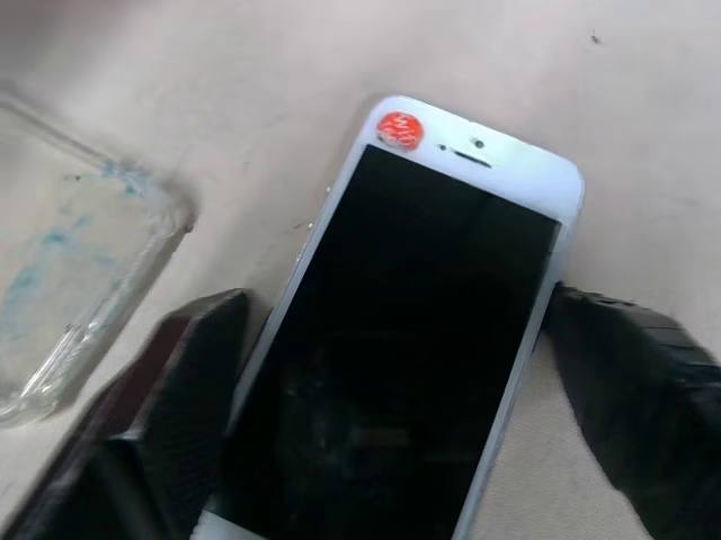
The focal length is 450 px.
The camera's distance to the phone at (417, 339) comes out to 9.1 cm.
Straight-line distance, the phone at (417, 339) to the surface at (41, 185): 9.5 cm.
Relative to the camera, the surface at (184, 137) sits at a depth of 10.9 cm.
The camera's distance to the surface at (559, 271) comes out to 10.0 cm.
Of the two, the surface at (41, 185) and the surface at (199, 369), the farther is the surface at (41, 185).
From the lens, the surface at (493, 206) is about 10.2 cm away.
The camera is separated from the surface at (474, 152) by 10.6 cm.
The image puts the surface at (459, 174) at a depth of 10.4 cm.
